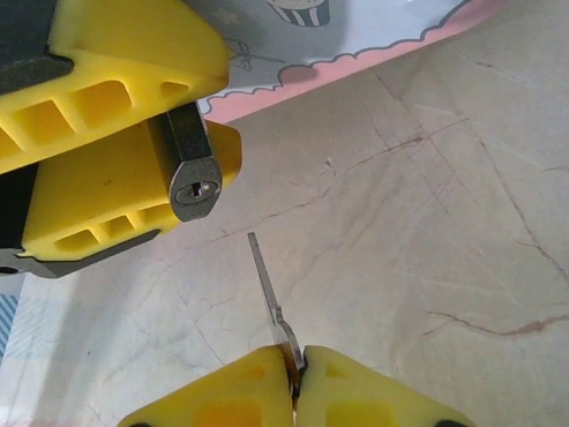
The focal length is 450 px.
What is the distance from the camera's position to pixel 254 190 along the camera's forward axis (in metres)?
0.178

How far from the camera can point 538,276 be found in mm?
86

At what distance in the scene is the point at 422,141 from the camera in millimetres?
116

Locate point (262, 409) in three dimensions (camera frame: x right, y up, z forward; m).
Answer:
(-0.003, -0.030, 0.070)

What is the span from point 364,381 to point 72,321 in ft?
1.107

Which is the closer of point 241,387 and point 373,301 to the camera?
point 241,387

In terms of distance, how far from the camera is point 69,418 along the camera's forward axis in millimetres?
299

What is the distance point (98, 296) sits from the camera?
12.29 inches

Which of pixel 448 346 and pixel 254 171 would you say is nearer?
pixel 448 346

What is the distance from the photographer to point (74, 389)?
305mm

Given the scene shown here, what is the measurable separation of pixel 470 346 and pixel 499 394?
0.010 metres

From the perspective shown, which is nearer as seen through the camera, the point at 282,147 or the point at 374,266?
the point at 374,266

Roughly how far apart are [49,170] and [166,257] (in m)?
0.132

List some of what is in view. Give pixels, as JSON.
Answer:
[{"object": "padlock", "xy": [194, 180]}, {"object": "key", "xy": [267, 284]}]

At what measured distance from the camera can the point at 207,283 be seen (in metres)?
0.191

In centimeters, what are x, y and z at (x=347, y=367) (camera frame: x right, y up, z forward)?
(1.1, -2.7, 8.1)

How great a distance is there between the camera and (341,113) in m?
0.146

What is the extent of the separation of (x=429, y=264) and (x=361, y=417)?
0.045 m
